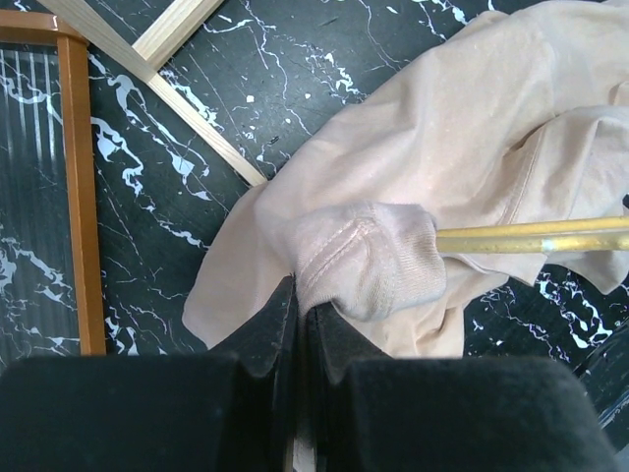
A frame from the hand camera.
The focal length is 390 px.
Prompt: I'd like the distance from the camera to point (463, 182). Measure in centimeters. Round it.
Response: About 30 cm

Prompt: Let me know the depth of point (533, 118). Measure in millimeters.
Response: About 315 mm

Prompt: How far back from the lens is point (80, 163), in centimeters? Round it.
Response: About 29 cm

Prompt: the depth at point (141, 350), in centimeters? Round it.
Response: About 35 cm

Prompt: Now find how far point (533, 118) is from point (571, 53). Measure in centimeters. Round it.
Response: About 7 cm

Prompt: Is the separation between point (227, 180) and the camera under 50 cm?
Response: Yes

